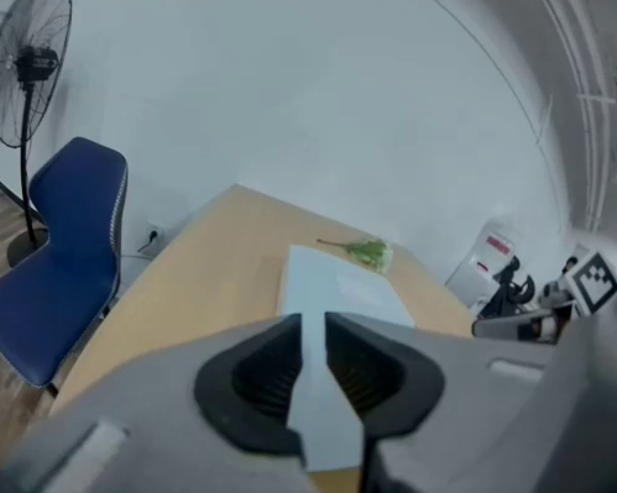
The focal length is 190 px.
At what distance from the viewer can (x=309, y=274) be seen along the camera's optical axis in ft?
1.031

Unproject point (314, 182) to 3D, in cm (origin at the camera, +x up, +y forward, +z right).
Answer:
(28.4, 78.8, 2.8)

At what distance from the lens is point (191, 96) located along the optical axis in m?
0.529

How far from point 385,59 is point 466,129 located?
0.617 metres

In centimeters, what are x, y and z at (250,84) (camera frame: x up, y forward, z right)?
(62.7, 54.8, -22.8)

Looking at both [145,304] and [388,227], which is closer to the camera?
[145,304]

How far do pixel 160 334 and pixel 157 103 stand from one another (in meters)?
0.896

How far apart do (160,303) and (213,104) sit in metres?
0.756

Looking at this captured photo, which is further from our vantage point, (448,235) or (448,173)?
(448,235)

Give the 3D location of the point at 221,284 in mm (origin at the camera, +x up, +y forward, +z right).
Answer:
(-64, 285, -139)

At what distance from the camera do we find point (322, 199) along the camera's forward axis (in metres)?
0.834

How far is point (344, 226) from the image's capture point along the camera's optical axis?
0.860 metres

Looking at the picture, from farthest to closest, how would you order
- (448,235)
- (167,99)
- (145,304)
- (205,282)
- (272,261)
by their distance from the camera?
(448,235), (167,99), (272,261), (205,282), (145,304)

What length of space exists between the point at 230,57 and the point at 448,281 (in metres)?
1.943

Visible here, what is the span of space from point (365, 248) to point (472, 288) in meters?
1.708

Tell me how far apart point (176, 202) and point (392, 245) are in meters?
1.119

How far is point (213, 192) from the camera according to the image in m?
0.742

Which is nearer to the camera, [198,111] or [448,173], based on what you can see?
[198,111]

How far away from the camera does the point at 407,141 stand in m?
0.746

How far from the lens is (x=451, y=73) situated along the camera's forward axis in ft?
1.879

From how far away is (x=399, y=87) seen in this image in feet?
2.000

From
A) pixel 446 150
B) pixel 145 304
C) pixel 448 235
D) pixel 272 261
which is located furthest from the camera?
pixel 448 235

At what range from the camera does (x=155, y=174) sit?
2.158 feet
